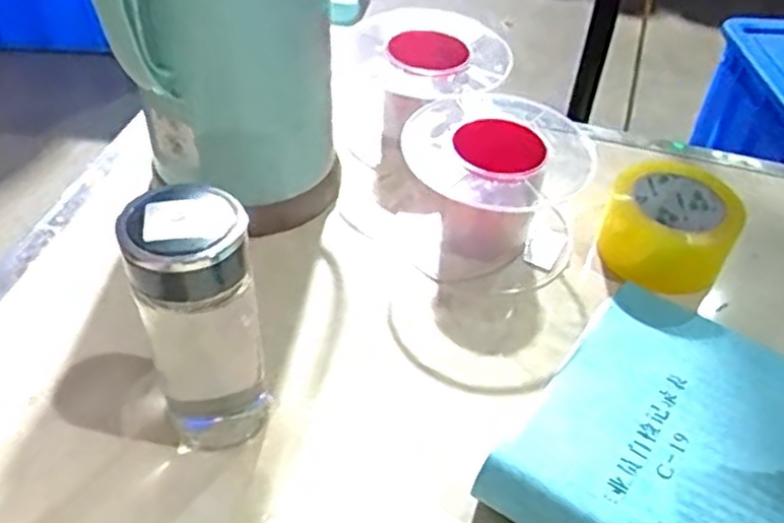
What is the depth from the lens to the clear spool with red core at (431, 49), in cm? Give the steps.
Edge pixels: (350, 54), (513, 54)
Actual size across the line of sight ≈ 15.7 cm
Apparent size = 513 - 350 = 163 px
Focal length ≈ 730 px
Distance from the camera = focal length * actual size / apparent size = 730 * 15.7 / 163 = 70.3 cm
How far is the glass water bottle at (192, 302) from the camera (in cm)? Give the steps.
Edge pixels: (168, 186), (238, 445)
Actual size across the line of sight ≈ 16.2 cm
Apparent size = sqrt((238 - 168)^2 + (445 - 186)^2) = 268 px
Distance from the camera = focal length * actual size / apparent size = 730 * 16.2 / 268 = 44.1 cm
